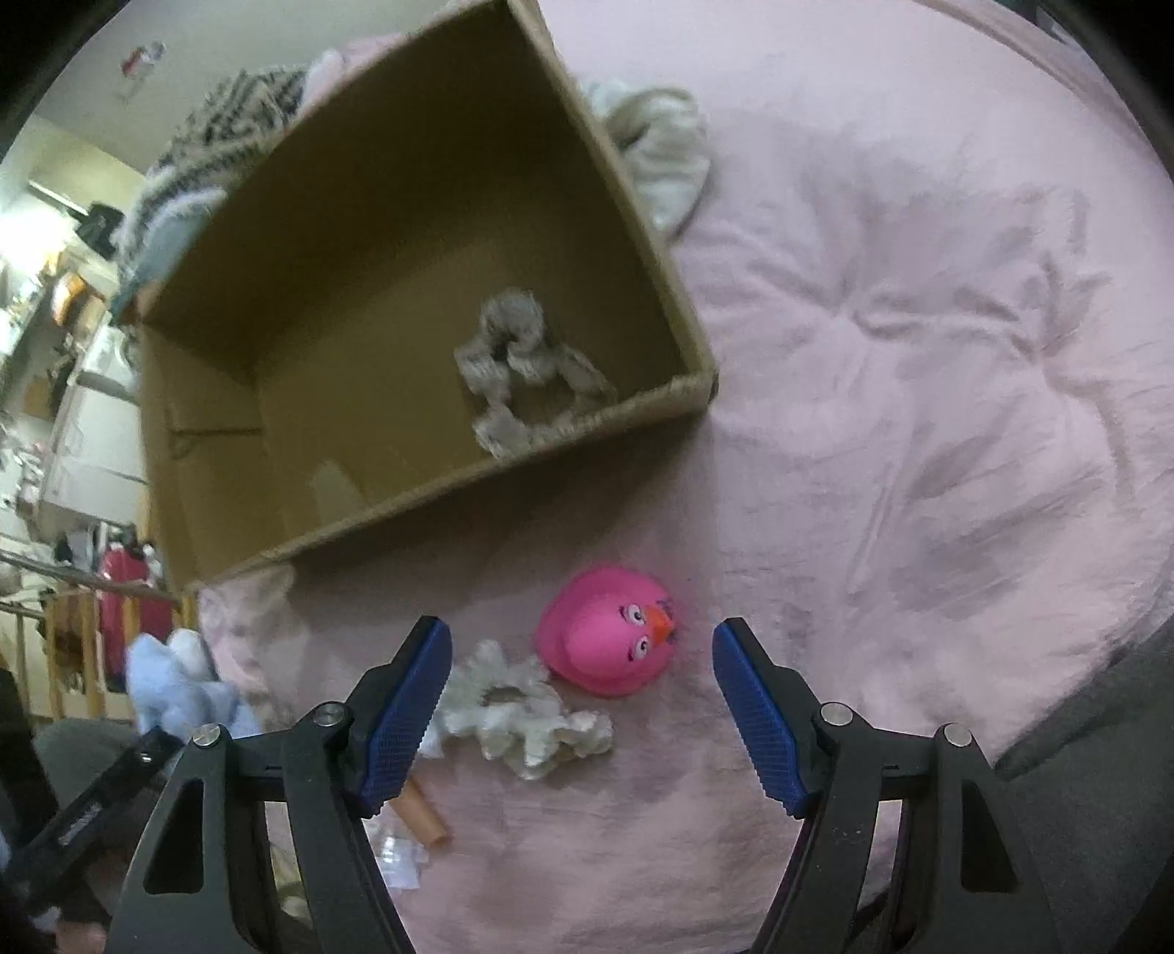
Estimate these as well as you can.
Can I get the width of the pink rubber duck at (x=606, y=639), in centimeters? 4.4 centimeters
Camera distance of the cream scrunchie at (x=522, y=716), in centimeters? 14.8 centimeters
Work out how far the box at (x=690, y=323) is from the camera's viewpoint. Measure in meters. 0.090 meters
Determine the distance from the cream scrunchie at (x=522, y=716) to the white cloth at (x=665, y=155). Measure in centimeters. 27.2 centimeters
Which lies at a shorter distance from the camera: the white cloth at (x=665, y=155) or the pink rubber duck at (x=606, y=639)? the pink rubber duck
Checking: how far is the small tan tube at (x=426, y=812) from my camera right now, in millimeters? 167 millimeters
